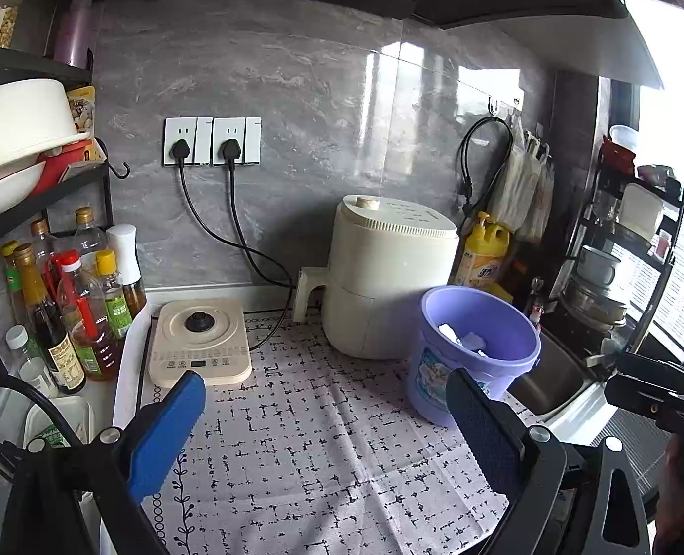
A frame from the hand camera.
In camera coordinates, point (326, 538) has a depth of 24 cm.
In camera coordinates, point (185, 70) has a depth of 38 cm.
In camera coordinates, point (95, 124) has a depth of 35 cm.
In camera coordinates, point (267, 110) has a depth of 47 cm.
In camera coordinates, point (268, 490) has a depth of 29 cm.
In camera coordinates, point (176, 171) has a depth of 46 cm.
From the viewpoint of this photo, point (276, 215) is 57 cm away.
